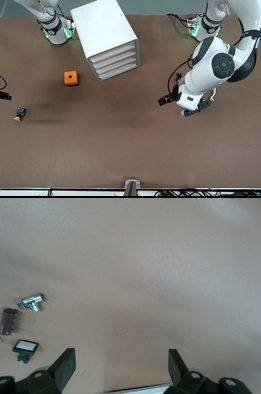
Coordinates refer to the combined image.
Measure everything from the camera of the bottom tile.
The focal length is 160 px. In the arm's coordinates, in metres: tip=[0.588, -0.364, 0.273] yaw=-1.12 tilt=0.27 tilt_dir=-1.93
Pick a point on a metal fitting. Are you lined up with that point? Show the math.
Metal fitting: at (31, 302)
Where the gripper would land: (108, 293)
Offset right in the picture ≈ -0.186 m
Offset up in the picture ≈ -0.006 m
Picture right, in the arm's axes = (cos(yaw), sin(yaw)) = (cos(-1.12), sin(-1.12)) = (0.436, -0.900)
Picture up, in the arm's axes = (-sin(yaw), cos(yaw)) = (0.900, 0.436)
Move = offset right * picture right + offset up * picture up = -0.186 * (0.436, -0.900) + (-0.006) * (0.900, 0.436) = (-0.086, 0.165) m
Goal = tip + move = (0.588, -0.364) + (-0.086, 0.165) = (0.502, -0.199) m
Length of the move = sqrt((-0.086)^2 + 0.165^2) = 0.186 m
Lined up (within 0.02 m)? 0.186 >= 0.02, so no
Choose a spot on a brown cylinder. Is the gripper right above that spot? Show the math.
Brown cylinder: at (9, 320)
Where the gripper would land: (108, 293)
Offset right in the picture ≈ -0.243 m
Offset up in the picture ≈ -0.047 m
Picture right, in the arm's axes = (cos(yaw), sin(yaw)) = (cos(-1.12), sin(-1.12)) = (0.436, -0.900)
Picture up, in the arm's axes = (-sin(yaw), cos(yaw)) = (0.900, 0.436)
Move = offset right * picture right + offset up * picture up = -0.243 * (0.436, -0.900) + (-0.047) * (0.900, 0.436) = (-0.148, 0.198) m
Goal = tip + move = (0.588, -0.364) + (-0.148, 0.198) = (0.440, -0.166) m
Length of the move = sqrt((-0.148)^2 + 0.198^2) = 0.247 m
Lined up (within 0.02 m)? 0.247 >= 0.02, so no
